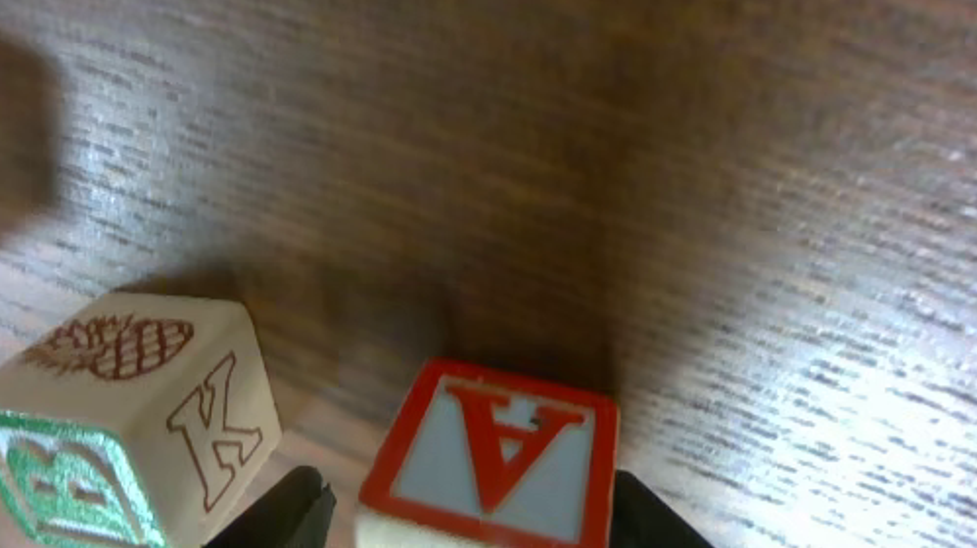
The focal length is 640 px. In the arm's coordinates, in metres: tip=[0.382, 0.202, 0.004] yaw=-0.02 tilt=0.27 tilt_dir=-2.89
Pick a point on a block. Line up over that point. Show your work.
Block: at (484, 517)
Where the gripper would land: (457, 500)
Gap right in the image ≈ 0.008 m
Gap up in the image ≈ 0.015 m (measured in the arm's xy plane; from this camera angle, the point appears below the landing spot)
Image right, in the arm's axes = (cos(yaw), sin(yaw)) = (cos(-0.02), sin(-0.02)) = (1.000, -0.020)
Image up, in the arm's axes = (-sin(yaw), cos(yaw)) = (0.020, 1.000)
Move = gap right × image right + gap up × image up = 0.008 × (1.000, -0.020) + 0.015 × (0.020, 1.000) = (0.008, 0.015) m
New position = tip + move = (0.382, 0.202) + (0.008, 0.015) = (0.390, 0.217) m
Length of the move = √(0.008² + 0.015²) = 0.017 m
Lined up before moving (within 0.02 m)? 0.017 < 0.02, so yes
